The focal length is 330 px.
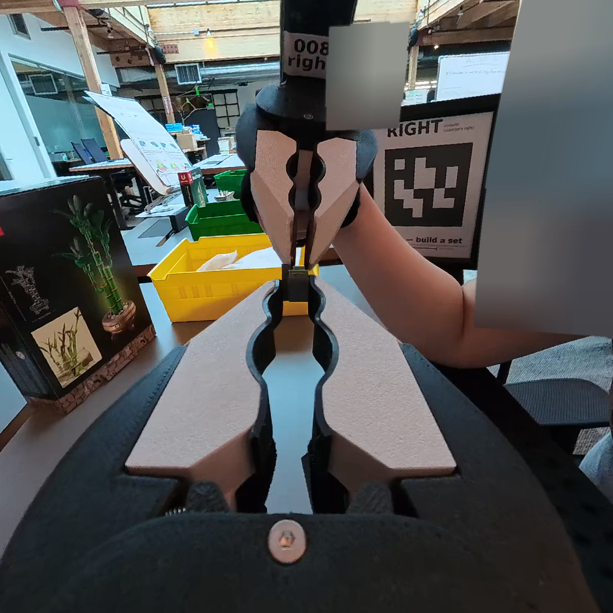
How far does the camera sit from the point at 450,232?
2.226 ft

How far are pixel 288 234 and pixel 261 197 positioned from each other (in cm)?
3.1

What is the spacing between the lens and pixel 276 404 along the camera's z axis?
414 millimetres

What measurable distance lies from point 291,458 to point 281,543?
1.044 ft

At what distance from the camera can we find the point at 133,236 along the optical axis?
3.610 feet

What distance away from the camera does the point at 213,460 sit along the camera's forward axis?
6.5cm

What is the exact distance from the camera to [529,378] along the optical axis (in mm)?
1450

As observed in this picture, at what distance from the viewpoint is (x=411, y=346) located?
95 millimetres

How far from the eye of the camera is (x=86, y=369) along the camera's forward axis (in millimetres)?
436

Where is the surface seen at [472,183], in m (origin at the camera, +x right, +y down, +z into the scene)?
(0.304, -0.225, 0.619)

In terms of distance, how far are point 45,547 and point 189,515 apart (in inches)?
0.92

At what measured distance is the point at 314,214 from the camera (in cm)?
17.0

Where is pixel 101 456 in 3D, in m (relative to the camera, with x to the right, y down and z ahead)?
(-0.041, 0.030, 0.065)

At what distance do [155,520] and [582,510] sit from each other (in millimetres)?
351

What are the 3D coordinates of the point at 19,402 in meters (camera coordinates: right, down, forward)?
(-0.394, 0.132, 0.441)

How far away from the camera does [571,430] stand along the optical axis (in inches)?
19.61
